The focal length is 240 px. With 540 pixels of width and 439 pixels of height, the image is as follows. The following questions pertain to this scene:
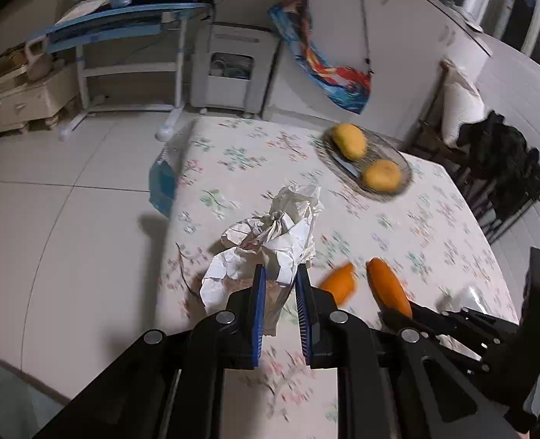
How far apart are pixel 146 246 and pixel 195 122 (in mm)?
472

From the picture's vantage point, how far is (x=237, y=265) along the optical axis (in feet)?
0.500

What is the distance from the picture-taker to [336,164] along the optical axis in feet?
0.957

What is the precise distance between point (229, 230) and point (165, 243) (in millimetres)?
59

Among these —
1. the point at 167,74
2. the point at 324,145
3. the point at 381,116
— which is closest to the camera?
the point at 324,145

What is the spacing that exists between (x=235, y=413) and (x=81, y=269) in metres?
0.664

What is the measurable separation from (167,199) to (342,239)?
37.2cm

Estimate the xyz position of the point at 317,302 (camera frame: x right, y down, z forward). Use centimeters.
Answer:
(1.8, 3.2, 8.7)

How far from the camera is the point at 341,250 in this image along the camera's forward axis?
0.221 m

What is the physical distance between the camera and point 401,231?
0.258m

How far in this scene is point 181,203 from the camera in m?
0.207

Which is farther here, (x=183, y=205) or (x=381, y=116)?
(x=381, y=116)

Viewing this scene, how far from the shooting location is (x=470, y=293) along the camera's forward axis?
0.170 meters

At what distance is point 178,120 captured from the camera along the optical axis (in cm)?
100.3

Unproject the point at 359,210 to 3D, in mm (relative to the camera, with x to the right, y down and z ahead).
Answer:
(103, -11, 262)

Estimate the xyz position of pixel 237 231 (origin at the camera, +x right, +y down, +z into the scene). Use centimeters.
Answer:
(-2.4, 0.9, 17.4)

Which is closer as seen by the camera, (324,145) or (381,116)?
(324,145)

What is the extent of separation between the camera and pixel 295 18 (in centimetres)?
68.9

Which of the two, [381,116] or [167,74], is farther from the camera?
[381,116]

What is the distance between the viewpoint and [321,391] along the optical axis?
0.447 ft

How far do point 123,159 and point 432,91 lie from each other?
62.90 inches

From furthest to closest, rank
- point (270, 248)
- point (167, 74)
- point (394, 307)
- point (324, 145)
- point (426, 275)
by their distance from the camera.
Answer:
point (167, 74)
point (324, 145)
point (426, 275)
point (394, 307)
point (270, 248)

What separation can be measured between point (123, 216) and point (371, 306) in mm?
740
